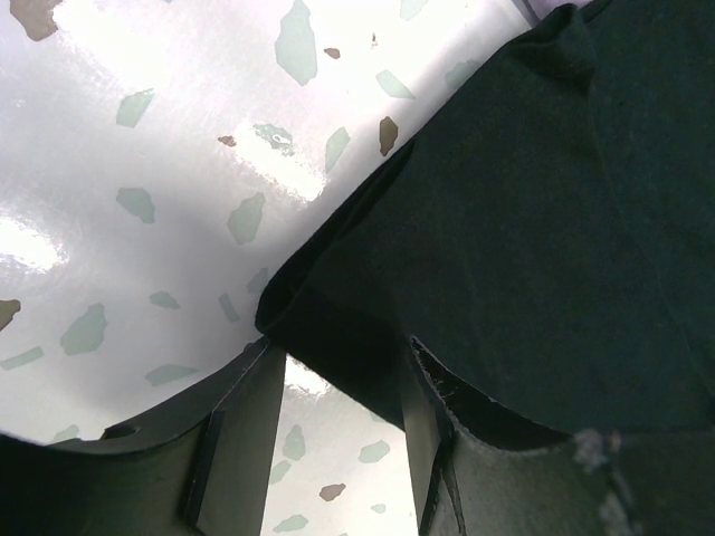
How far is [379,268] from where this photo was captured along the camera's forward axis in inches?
6.09

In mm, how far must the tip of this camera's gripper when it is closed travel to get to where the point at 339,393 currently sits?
31

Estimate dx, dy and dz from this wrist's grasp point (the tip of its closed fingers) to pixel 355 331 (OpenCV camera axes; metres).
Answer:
(0.005, -0.003, 0.010)

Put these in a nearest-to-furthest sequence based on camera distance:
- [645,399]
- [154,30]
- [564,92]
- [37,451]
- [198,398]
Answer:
[37,451], [198,398], [154,30], [564,92], [645,399]

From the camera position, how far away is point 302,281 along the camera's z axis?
5.77 inches

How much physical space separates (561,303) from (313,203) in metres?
0.12

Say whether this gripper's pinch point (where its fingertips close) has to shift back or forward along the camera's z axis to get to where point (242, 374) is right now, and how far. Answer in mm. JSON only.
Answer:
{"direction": "back", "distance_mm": 45}

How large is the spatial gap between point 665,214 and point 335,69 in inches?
7.07

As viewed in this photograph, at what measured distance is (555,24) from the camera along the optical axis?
0.15 metres

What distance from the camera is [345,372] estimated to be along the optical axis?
0.532ft

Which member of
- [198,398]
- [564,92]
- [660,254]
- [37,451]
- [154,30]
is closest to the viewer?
[37,451]

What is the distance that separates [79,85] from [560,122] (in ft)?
0.53

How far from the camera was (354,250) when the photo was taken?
150 millimetres

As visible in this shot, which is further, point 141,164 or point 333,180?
point 333,180

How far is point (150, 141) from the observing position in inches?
4.71

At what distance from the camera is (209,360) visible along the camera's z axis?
0.14 m

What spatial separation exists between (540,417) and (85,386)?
0.20 m

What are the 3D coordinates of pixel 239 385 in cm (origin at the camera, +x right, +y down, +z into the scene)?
(-2.8, 2.5, 9.6)

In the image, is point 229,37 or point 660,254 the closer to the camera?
point 229,37

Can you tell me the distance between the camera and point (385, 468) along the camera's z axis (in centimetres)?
19.0

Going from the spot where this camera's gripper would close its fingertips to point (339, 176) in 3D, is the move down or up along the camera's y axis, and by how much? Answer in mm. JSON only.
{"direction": "up", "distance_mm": 56}

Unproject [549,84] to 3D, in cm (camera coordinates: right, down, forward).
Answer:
(7.0, -7.1, 16.5)

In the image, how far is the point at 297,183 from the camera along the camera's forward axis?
0.458ft

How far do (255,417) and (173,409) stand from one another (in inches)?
0.99

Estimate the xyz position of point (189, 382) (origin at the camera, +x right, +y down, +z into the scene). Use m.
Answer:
(-0.058, 0.037, 0.143)

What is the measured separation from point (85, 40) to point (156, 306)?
73mm

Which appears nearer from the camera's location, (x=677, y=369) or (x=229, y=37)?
(x=229, y=37)
